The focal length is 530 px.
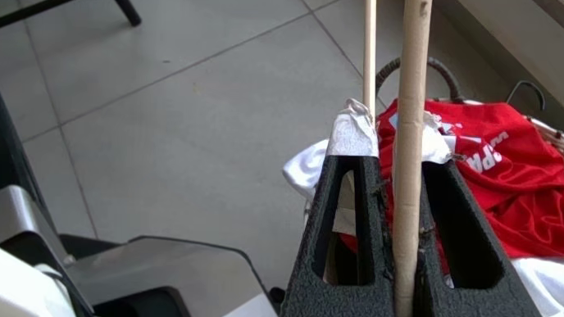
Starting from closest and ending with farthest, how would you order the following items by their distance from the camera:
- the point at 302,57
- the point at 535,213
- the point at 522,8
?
the point at 535,213
the point at 522,8
the point at 302,57

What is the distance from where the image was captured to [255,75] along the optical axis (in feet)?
3.754

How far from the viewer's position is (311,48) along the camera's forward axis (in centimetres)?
115.5

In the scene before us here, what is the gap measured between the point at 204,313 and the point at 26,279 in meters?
0.277

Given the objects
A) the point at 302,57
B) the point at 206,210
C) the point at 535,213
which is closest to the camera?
the point at 535,213

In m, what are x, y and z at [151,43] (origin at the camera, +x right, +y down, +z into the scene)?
(-0.294, -0.265, 1.244)

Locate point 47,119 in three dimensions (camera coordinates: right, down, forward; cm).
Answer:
(-49.2, -8.5, 118.5)

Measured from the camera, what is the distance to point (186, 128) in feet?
3.630

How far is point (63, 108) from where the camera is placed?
119.0 cm

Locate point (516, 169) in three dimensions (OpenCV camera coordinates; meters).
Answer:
(0.245, 0.011, 0.534)

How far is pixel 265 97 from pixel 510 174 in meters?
0.658

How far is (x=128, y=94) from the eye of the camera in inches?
46.34

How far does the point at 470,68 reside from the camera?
3.480 ft

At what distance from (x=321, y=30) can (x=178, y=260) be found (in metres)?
0.676

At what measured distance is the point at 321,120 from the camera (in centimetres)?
106.7

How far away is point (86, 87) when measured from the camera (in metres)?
1.209

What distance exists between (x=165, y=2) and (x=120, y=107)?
1.022 feet

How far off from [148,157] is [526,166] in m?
0.755

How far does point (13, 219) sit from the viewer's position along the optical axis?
518 mm

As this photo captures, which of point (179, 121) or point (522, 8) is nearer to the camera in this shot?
point (522, 8)

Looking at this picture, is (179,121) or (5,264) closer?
(5,264)

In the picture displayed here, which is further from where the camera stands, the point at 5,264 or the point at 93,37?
the point at 93,37

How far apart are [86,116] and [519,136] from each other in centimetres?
91.2
